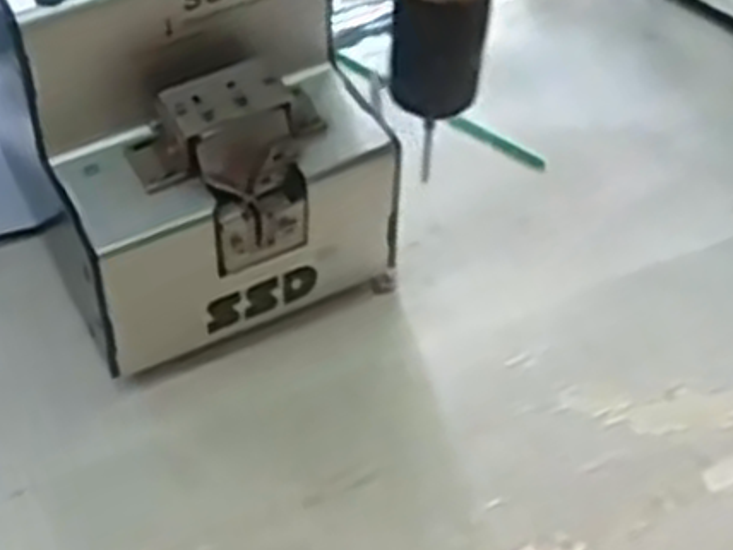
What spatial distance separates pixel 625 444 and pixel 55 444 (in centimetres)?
21.0

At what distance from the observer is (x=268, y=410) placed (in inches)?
19.18

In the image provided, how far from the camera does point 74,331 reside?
507 millimetres

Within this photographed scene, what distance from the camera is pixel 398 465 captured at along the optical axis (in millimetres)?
472

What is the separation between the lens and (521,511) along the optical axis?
0.461m

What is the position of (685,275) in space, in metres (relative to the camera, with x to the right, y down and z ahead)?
(0.128, -0.001, 0.539)

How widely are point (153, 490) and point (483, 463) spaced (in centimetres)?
12.1

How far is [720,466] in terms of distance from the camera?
477 millimetres

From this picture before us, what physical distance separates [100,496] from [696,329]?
0.241 meters

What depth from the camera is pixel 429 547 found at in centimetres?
45.0

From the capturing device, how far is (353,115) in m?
0.486

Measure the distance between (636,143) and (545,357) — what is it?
0.135 meters

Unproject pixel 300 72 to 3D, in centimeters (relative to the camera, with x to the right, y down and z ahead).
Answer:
(-2.6, -8.1, 49.8)

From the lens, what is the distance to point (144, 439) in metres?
0.476

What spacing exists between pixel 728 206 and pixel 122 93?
27.0 centimetres

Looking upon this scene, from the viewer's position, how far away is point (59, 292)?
1.702 ft

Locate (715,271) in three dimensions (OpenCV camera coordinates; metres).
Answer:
(0.140, -0.003, 0.543)

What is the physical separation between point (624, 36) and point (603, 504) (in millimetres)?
274
